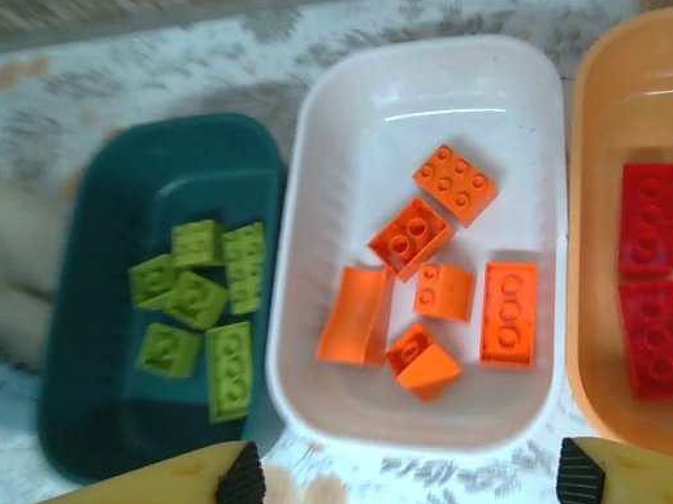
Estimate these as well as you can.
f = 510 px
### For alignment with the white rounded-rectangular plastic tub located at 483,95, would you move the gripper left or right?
Right

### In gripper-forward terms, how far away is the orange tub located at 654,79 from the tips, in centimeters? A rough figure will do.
26 centimeters

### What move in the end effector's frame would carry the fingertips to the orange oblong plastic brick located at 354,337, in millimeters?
32 millimeters to the left, 100 millimeters down, 202 millimeters forward

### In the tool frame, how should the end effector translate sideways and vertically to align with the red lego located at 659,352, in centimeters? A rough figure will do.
14 centimeters to the right, 9 centimeters down

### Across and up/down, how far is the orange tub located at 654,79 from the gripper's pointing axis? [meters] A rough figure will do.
0.15 meters to the right, 0.05 meters up

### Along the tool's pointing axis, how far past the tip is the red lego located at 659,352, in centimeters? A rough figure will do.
16 centimeters

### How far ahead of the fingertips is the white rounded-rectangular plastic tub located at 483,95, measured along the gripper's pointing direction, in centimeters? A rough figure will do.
29 centimeters

